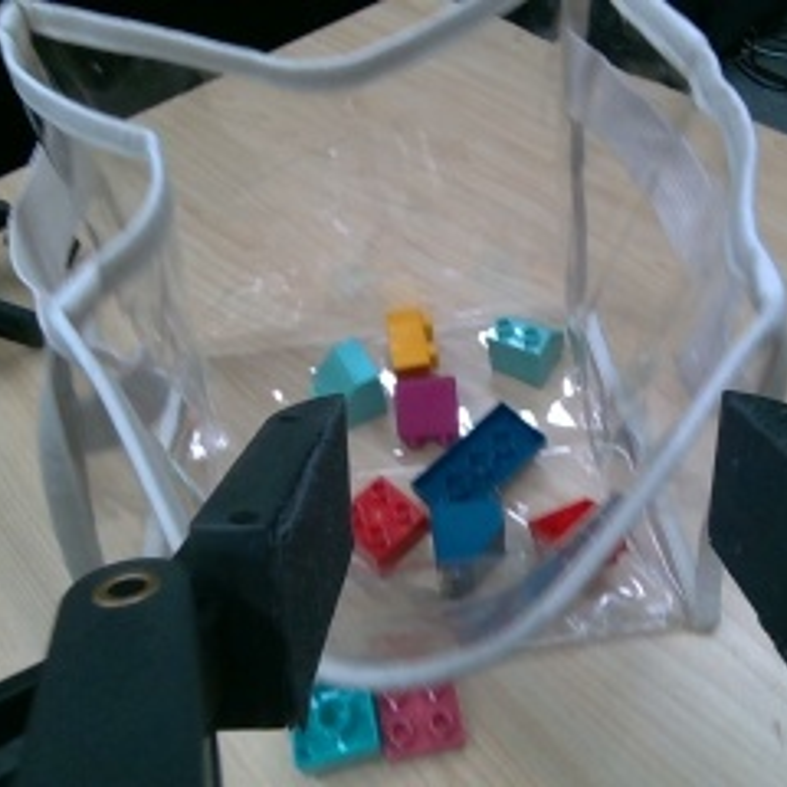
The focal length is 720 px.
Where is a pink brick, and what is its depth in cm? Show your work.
Location: (424, 719)
Opposite edges: (381, 730), (462, 715)
Apparent span = sqrt((462 - 381)^2 + (730 - 715)^2) = 82 px
Actual span: about 3.2 cm
Distance = focal length * actual span / apparent span = 720 * 3.2 / 82 = 28.1 cm
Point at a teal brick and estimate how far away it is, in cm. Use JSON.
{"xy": [339, 726], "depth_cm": 27.0}
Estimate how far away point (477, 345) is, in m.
0.414
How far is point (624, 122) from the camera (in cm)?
27.4
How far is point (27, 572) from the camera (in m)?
0.335
